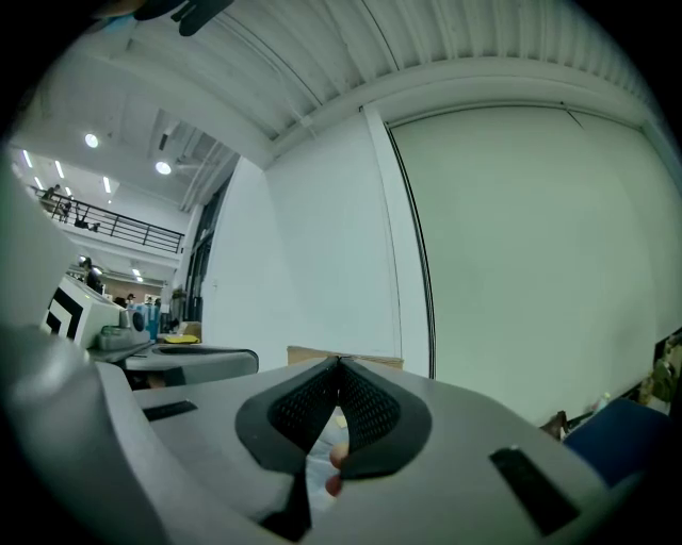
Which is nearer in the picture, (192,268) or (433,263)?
(433,263)

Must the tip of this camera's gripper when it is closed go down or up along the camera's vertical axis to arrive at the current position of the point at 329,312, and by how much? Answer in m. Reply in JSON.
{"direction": "down", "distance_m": 0.137}

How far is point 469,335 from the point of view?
57.3cm

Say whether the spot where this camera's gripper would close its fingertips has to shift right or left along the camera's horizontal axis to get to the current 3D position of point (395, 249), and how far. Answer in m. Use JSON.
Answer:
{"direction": "right", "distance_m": 0.228}

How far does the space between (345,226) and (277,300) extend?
24.02 inches

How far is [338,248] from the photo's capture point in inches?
32.07

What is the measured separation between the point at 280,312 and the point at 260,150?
161.0 centimetres

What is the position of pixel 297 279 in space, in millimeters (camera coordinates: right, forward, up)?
(-253, 906, -38)

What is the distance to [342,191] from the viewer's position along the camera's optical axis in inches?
35.09

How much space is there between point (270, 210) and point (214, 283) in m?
1.118

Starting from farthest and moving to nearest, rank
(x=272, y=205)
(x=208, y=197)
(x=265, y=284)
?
(x=208, y=197) > (x=272, y=205) > (x=265, y=284)

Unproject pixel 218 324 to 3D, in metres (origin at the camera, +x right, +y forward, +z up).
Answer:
(-1.233, 1.345, -0.517)

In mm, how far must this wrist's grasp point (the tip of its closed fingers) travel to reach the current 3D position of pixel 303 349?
769

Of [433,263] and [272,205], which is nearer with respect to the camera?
[433,263]

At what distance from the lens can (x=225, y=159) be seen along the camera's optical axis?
3.179 metres

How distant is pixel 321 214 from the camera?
92.9cm

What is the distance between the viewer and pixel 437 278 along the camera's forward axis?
0.705m

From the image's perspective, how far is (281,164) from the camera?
1.369 meters

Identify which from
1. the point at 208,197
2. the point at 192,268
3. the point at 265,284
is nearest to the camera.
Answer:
the point at 265,284

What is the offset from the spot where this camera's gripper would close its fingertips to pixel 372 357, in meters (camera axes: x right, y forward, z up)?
(0.129, 0.483, -0.282)

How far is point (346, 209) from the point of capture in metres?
0.846

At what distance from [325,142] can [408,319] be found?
1436mm

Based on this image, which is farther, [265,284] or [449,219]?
[265,284]

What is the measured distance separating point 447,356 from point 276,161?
214.8cm

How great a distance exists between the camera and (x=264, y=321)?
98.0 cm

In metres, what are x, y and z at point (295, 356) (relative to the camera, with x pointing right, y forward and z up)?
(-0.245, 0.782, -0.444)

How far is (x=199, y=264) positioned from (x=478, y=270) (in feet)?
15.844
